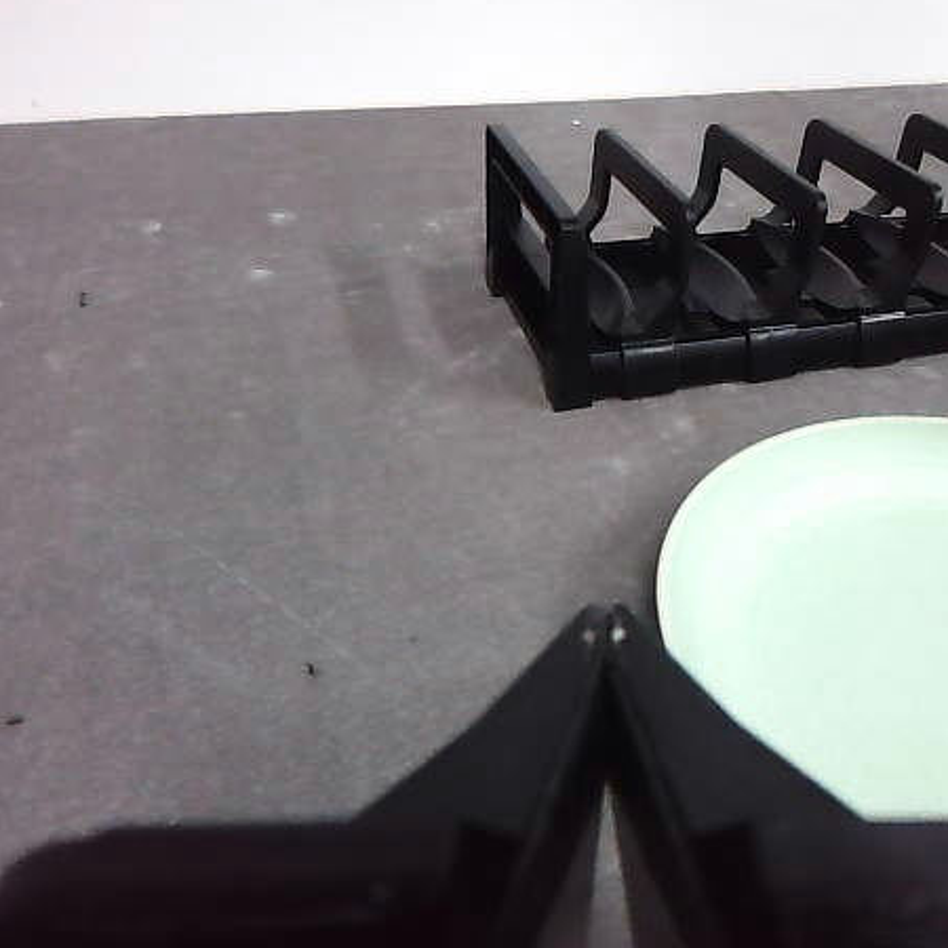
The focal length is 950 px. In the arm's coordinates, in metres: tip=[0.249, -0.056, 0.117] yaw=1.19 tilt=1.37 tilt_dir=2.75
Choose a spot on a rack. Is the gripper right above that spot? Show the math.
Rack: pixel (862, 253)
Where the gripper would land: below the image
Gap right in the image ≈ 0.135 m
Gap up in the image ≈ 0.365 m
Image right, in the arm's axes = (cos(yaw), sin(yaw)) = (cos(1.19), sin(1.19)) = (0.372, 0.928)
Image up, in the arm's axes = (-sin(yaw), cos(yaw)) = (-0.928, 0.372)
Move = gap right × image right + gap up × image up = 0.135 × (0.372, 0.928) + 0.365 × (-0.928, 0.372) = (-0.289, 0.261) m
New position = tip + move = (0.249, -0.056) + (-0.289, 0.261) = (-0.040, 0.205) m
Length of the move = √((-0.289)² + 0.261²) = 0.389 m
Lined up (within 0.02 m)? 0.389 ≥ 0.02, so no
